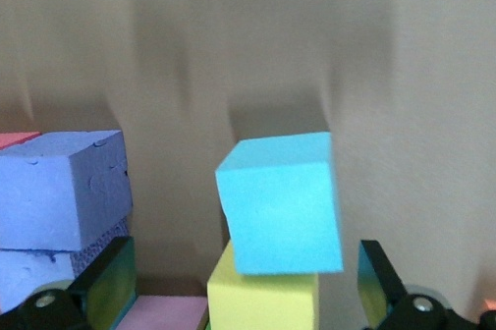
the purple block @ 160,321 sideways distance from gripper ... left 6.7 centimetres
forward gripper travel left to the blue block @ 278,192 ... 0.7 centimetres
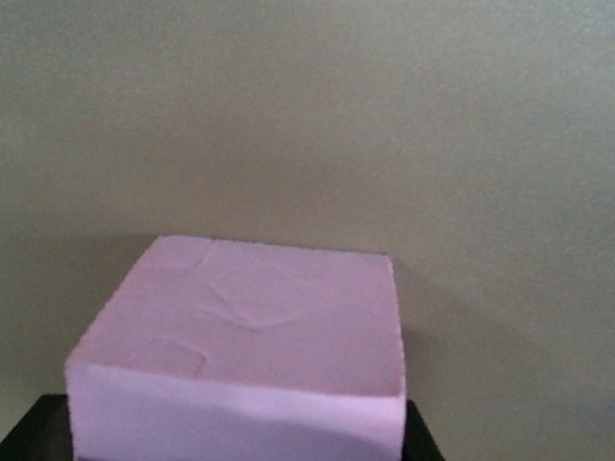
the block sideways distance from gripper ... right 0.6 centimetres
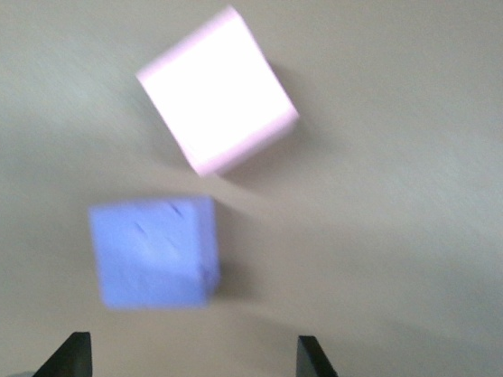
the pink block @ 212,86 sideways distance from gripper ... right 0.8 centimetres
